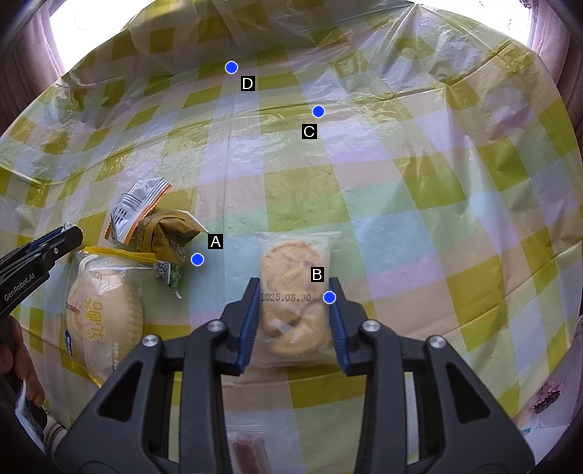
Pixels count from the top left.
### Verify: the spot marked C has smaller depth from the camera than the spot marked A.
no

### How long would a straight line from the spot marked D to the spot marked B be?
41.3 cm

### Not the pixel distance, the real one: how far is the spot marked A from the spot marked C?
19.3 cm

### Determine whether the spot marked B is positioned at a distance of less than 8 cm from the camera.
no

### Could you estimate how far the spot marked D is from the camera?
32.2 cm

